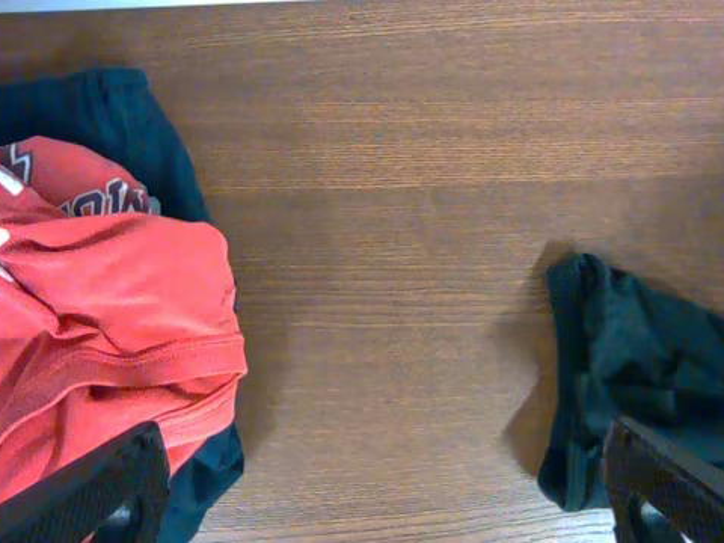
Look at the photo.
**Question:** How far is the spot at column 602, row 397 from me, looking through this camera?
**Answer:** The spot at column 602, row 397 sits about 333 millimeters away.

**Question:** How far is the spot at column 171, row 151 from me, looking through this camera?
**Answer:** The spot at column 171, row 151 sits about 346 millimeters away.

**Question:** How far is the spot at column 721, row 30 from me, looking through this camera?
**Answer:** The spot at column 721, row 30 sits about 360 millimeters away.

